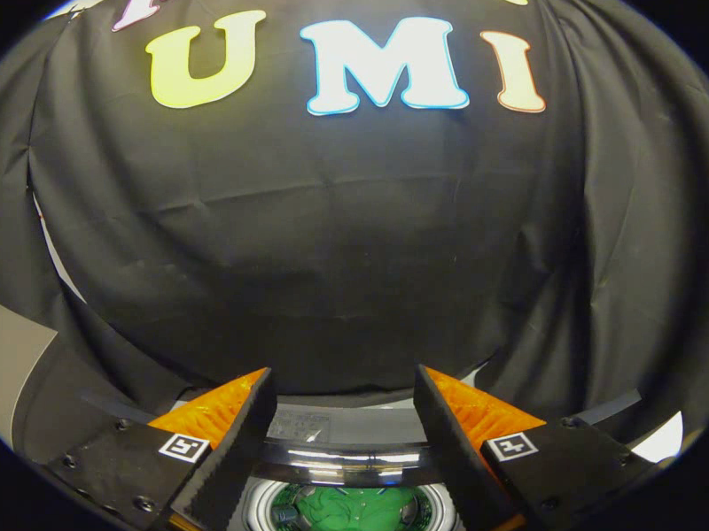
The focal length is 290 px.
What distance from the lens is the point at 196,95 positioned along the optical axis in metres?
0.49

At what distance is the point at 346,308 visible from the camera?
0.78m

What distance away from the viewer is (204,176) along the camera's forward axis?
1.925 ft

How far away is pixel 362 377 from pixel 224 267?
61.1cm

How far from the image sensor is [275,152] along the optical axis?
58.3 cm

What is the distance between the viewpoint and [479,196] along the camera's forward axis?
0.66m

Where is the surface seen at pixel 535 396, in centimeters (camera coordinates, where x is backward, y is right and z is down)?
(-73.4, 60.5, 50.0)

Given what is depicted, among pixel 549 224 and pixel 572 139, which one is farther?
pixel 549 224

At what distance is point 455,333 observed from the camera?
88.8 cm

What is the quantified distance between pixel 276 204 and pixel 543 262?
79.1 cm

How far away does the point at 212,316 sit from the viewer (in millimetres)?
769

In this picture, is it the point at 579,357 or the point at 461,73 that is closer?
the point at 461,73

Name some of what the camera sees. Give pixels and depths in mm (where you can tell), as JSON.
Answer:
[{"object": "washing machine", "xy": [343, 429], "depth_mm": 296}, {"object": "black cloth wall", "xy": [325, 243], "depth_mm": 686}, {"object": "green garment", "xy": [356, 513]}]

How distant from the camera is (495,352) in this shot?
99.2 centimetres

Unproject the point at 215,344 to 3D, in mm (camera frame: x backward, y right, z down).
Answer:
(-819, -440, 290)

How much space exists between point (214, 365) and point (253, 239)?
0.56 meters

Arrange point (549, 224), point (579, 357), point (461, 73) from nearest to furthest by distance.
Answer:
point (461, 73) < point (579, 357) < point (549, 224)

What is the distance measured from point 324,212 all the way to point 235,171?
0.24 m
